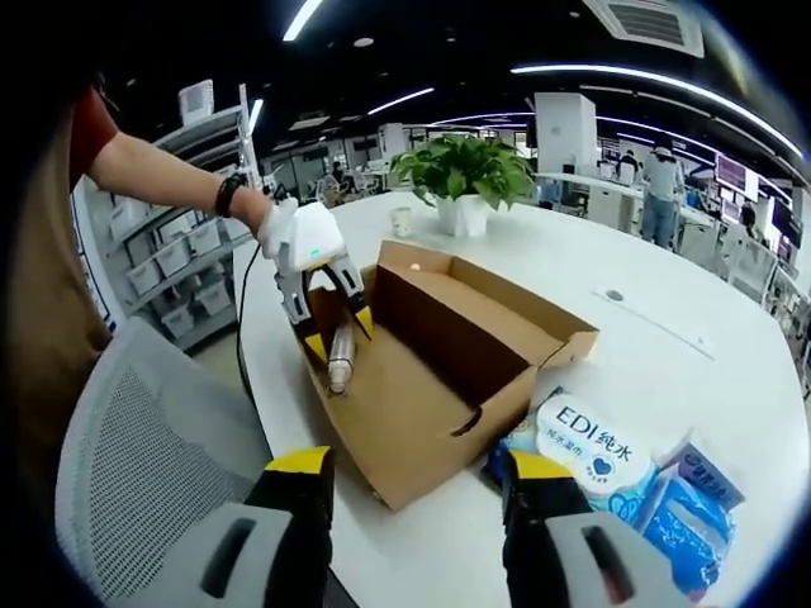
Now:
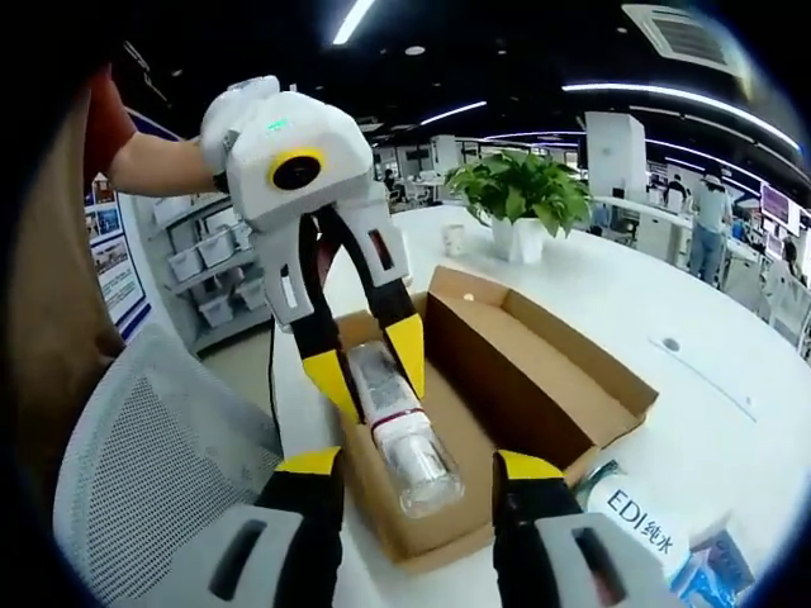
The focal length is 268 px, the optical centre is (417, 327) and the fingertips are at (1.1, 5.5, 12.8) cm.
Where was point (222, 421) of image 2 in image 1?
[206, 408]
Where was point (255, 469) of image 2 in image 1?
[238, 450]
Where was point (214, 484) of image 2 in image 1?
[203, 465]
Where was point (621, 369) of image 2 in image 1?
[559, 311]
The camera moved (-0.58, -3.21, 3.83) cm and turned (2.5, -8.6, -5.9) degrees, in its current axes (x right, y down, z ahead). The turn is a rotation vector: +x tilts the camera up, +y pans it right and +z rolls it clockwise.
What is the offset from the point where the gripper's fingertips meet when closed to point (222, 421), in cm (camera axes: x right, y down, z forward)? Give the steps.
Match in image 1: (206, 408)
Lens distortion: too large to triangulate
Depth ~ 22.4 cm
Right of the camera ~ -21.5 cm
Down from the camera ~ 10.4 cm
From the fingertips = (right, down, depth) - fingertips = (-21.5, 10.4, 22.4) - (1.1, 5.5, 12.8) = (-22.6, 4.9, 9.6) cm
If I closed now, would that point be between the fingertips? no
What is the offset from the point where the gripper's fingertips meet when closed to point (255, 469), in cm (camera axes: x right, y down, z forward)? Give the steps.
Match in image 1: (238, 450)
Lens distortion: too large to triangulate
Depth ~ 21.8 cm
Right of the camera ~ -17.3 cm
Down from the camera ~ 15.2 cm
From the fingertips = (right, down, depth) - fingertips = (-17.3, 15.2, 21.8) - (1.1, 5.5, 12.8) = (-18.4, 9.7, 9.0) cm
If I closed now, would that point be between the fingertips? no
